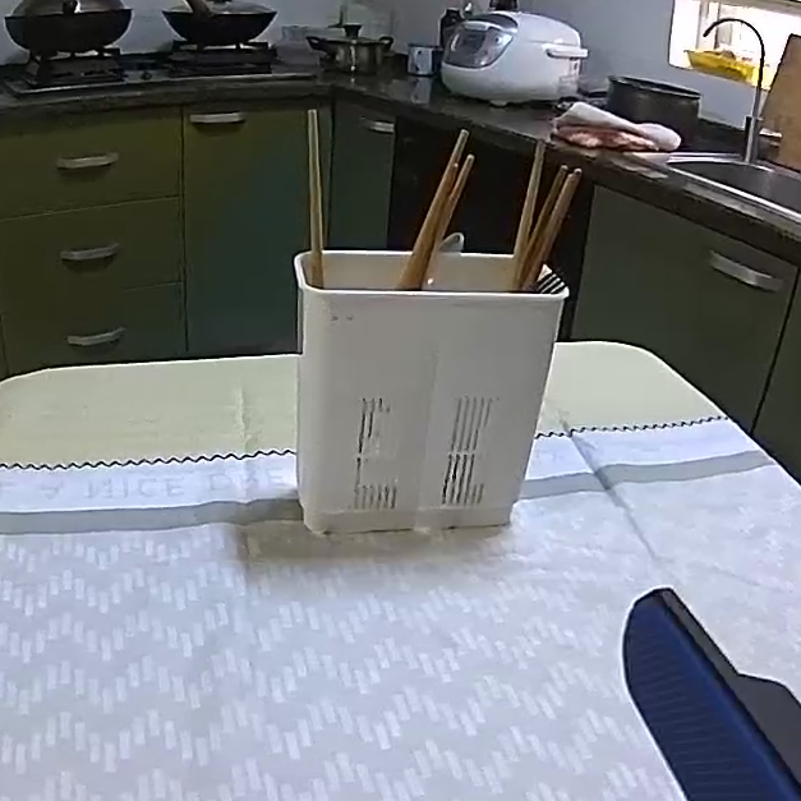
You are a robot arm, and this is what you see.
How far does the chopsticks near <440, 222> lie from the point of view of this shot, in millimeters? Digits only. 433
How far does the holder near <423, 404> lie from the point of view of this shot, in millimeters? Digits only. 425
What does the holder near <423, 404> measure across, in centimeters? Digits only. 13.9
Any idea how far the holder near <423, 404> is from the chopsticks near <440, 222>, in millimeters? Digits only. 103
